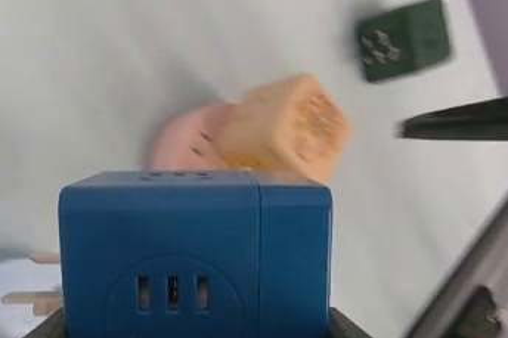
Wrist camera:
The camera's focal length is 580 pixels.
> If the image's left-right axis were reversed, which side of the blue plastic cube socket would the dark green cube adapter be on: left or right?
Left.
> Suppose the wrist-camera picture is spun 180 degrees. Of the dark green cube adapter or the blue plastic cube socket, which ends up closer to the image's top?
The blue plastic cube socket.
> If the blue plastic cube socket and the dark green cube adapter were accidentally swapped, on which side of the blue plastic cube socket would the dark green cube adapter then be, left or right?
Left.
> Ranking the objects by how close they appear to the image's bottom edge, closest first, does the blue plastic cube socket rank above the dark green cube adapter?
Yes.
